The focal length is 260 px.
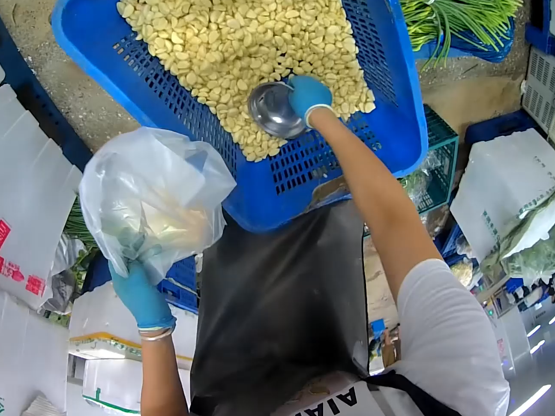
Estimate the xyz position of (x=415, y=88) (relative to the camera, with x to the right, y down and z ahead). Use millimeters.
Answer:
(231, -189, 355)

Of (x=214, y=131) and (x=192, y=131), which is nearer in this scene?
(x=192, y=131)

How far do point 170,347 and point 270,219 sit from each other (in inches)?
12.87

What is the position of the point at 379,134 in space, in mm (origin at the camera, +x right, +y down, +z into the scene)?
(240, -166, 562)

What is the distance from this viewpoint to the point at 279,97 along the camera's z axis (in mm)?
612

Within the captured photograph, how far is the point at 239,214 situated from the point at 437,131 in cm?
78.9

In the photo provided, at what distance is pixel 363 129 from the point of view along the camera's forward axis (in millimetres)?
591

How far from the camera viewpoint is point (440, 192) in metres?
1.060

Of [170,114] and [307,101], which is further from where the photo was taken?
[307,101]

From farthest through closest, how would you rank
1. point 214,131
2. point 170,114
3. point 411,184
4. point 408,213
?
point 411,184 → point 214,131 → point 170,114 → point 408,213

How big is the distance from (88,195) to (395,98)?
0.547m

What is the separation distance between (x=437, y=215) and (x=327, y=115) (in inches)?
57.99

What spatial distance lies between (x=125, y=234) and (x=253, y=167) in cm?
39.1

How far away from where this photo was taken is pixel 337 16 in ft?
1.364

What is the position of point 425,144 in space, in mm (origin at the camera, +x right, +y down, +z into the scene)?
(290, -120, 445)

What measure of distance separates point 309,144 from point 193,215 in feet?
1.211

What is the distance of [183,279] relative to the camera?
1.204 meters

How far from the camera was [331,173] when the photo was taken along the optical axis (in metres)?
0.570

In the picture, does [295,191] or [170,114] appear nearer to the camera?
[170,114]

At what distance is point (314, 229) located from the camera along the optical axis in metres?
0.516

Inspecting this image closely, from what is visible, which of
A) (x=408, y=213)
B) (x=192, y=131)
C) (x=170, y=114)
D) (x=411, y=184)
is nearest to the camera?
(x=408, y=213)

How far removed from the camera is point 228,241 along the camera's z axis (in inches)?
21.89

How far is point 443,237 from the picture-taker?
1.752 metres
